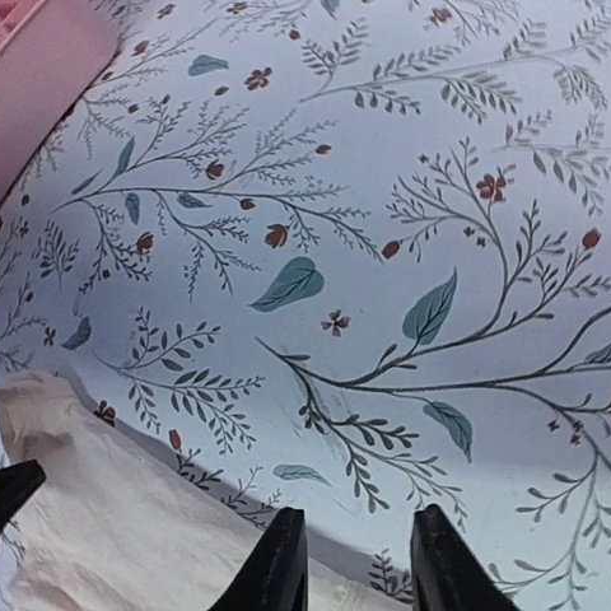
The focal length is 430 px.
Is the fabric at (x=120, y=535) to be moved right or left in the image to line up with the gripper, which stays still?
right
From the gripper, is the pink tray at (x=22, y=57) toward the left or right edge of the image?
left
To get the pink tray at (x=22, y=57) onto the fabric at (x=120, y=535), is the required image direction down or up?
down
